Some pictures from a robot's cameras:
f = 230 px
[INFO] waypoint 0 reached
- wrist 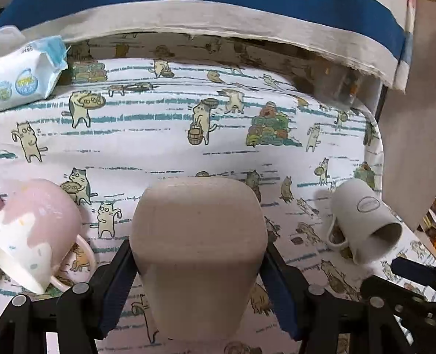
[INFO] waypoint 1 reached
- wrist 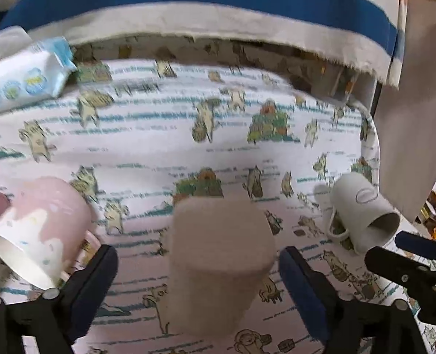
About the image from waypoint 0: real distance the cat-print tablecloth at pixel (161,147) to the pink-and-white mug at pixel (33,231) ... 160 millimeters.
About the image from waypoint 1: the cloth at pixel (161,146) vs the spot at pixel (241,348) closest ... The spot at pixel (241,348).
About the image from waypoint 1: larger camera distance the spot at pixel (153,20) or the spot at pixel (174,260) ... The spot at pixel (153,20).
